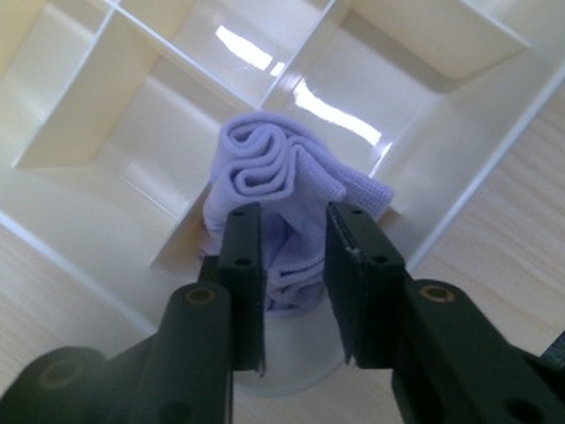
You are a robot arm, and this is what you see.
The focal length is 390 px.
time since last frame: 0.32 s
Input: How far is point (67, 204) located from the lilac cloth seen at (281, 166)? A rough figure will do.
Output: 8 cm
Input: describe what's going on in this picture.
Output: a black two-fingered gripper is positioned around a folded, bunched-up lilac cloth. the cloth is in a cream-coloured divided tray, which sits on a light wood-look surface.
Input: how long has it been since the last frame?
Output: 0.32 s
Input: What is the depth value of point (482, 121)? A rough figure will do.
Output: 12 cm
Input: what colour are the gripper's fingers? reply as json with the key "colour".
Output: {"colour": "black"}
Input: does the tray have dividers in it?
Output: yes, it's split into several compartments.
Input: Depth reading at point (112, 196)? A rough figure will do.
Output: 16 cm
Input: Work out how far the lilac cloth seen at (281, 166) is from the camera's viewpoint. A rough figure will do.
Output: 10 cm
